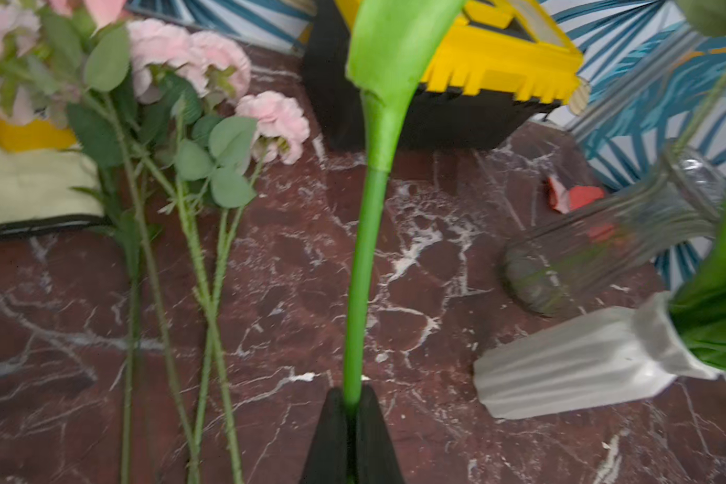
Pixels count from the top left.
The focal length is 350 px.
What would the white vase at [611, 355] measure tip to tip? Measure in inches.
about 7.0 inches
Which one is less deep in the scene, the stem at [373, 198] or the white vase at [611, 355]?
the stem
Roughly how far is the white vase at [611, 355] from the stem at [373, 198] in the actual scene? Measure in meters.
about 0.273 meters
